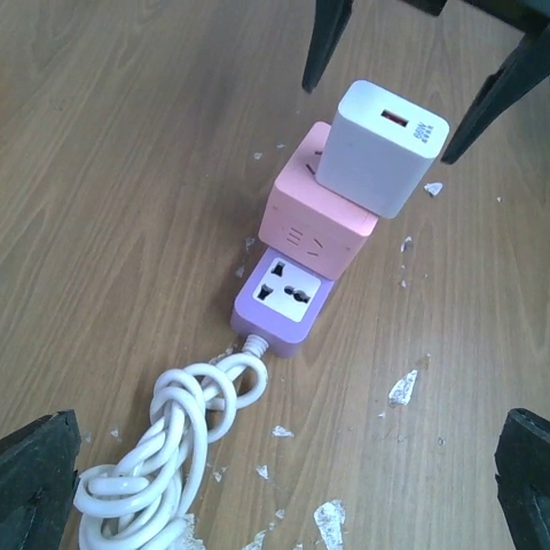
Prompt: Which way to the plug from the tool tip, left or right? Tell me briefly.
Response: right

Prompt: Distance the end effector must still advance to draw even with the plug (inches)? Tell me briefly.
Response: Around 5.4 inches to go.

Prompt: Tell me the up/down offset of the plug relative to the end effector's line of sight in the wrist image. In inches, please. Tell me briefly.
Response: Shift 1.5 inches up to line up.

